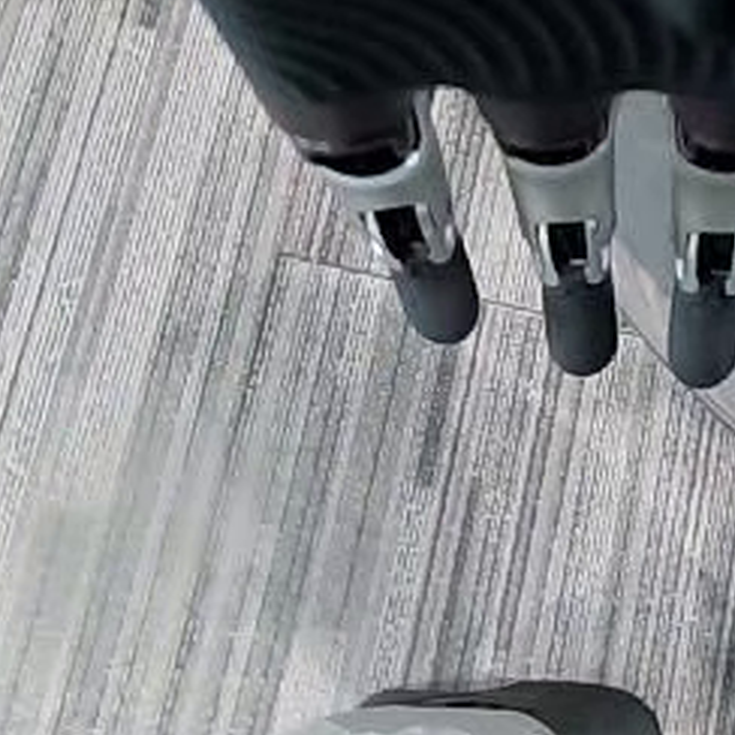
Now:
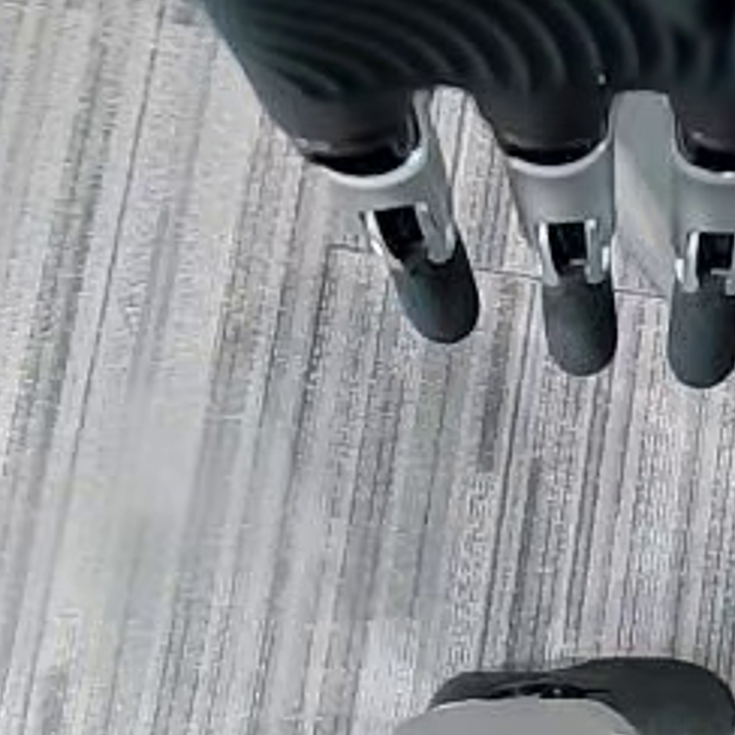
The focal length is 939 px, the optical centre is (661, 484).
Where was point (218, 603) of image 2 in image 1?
[134, 606]
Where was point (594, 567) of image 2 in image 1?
[528, 589]
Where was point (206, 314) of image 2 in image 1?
[146, 312]
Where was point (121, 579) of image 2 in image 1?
[33, 576]
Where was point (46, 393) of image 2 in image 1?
out of view
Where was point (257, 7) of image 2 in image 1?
on the gripper
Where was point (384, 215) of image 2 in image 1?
on the gripper
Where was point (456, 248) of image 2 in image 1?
on the gripper
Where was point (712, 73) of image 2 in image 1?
on the gripper
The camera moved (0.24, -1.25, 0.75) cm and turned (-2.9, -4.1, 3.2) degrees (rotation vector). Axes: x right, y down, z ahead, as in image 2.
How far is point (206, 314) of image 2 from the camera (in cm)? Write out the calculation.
In image 1: (146, 312)
Lens distortion: small
Without the rotation = (146, 312) rotated by (2.9, 4.1, -3.2) degrees = (216, 296)
Disparity in y = 296 - 314 = -18 px
Pixels from centre = 296 - 484 = -188 px
Depth = (focal length * move down - pixels from centre * move ahead) / disparity = (939 * (-1.25) - (-188) * 0.75) / (-18) = (-1173.75 - (-141)) / (-18) = -1032.75 / (-18) = 57.4 cm
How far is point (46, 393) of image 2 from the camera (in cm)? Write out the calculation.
In image 1: out of view, so can't triangulate
Estimated depth ~ 54.9 cm
